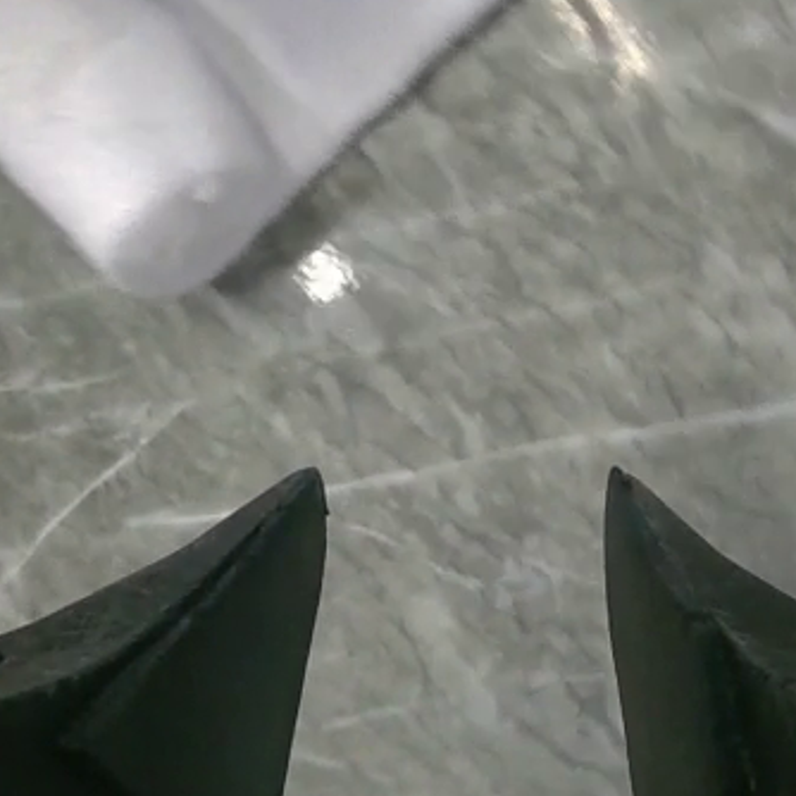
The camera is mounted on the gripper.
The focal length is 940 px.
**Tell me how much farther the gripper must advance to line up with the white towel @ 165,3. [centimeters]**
17.3 centimeters

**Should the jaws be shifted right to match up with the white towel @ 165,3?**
no

